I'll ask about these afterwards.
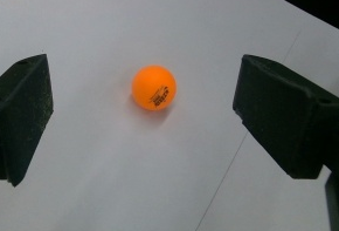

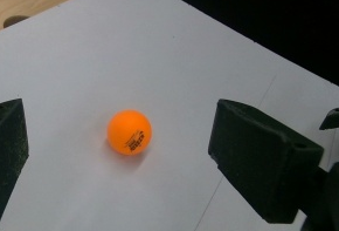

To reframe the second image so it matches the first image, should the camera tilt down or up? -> down
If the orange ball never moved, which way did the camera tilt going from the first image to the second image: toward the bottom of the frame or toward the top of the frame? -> toward the top of the frame
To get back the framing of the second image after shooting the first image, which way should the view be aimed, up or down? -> up
